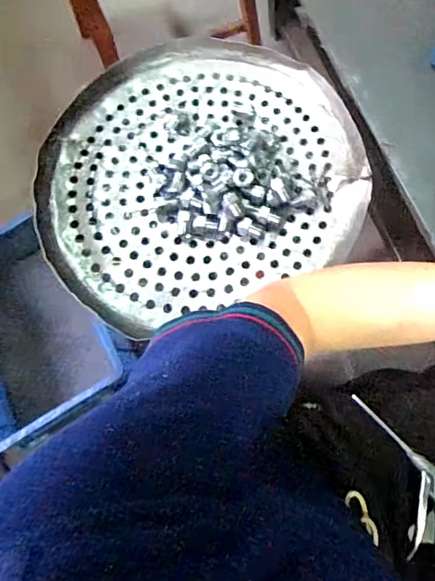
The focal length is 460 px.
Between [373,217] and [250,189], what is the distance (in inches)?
5.82

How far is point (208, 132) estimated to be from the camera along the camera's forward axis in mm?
570

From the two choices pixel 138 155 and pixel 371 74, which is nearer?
pixel 371 74

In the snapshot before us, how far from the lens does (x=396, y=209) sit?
0.485 metres

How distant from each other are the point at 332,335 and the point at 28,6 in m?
1.439

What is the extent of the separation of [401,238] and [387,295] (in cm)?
18.3

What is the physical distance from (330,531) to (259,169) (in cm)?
39.6

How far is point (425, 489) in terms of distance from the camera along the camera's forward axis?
21.30 inches

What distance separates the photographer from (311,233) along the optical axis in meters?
0.534

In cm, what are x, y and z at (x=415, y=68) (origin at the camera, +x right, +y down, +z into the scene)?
(23.8, -26.7, 49.0)

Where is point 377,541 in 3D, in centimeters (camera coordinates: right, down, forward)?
(17.0, 25.4, 51.6)

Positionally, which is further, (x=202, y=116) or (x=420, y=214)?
(x=202, y=116)

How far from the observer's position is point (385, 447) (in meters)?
0.561

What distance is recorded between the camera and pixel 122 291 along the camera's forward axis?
55.0 cm

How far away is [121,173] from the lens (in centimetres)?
59.5

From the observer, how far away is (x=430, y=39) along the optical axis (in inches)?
19.10

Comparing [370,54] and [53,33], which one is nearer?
[370,54]

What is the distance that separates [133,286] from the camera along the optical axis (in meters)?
0.553

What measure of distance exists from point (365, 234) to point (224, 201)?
167 millimetres

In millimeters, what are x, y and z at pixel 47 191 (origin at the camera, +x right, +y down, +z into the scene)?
(-206, -125, 587)

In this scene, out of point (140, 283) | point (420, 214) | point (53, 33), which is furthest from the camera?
point (53, 33)

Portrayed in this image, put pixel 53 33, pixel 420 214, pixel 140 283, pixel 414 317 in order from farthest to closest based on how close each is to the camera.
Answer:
pixel 53 33 → pixel 140 283 → pixel 420 214 → pixel 414 317

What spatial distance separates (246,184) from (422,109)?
0.229 m
